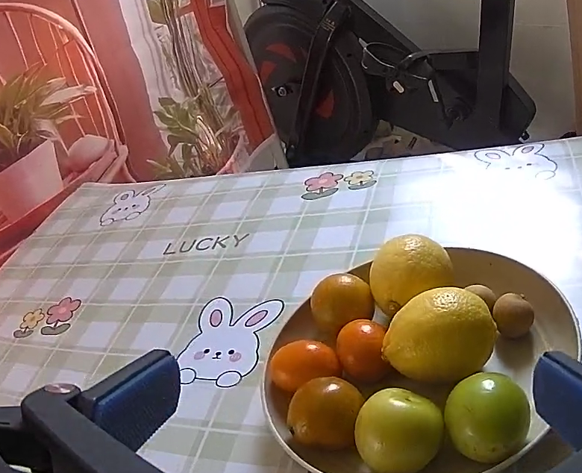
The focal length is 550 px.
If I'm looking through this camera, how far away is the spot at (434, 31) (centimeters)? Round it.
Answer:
roughly 145 cm
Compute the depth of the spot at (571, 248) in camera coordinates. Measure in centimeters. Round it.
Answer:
roughly 38 cm
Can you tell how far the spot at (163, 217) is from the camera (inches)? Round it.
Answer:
roughly 25 in
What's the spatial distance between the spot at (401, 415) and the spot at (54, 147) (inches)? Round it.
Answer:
roughly 30 in
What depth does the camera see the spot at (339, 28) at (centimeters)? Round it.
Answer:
roughly 124 cm
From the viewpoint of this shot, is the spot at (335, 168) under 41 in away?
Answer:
yes
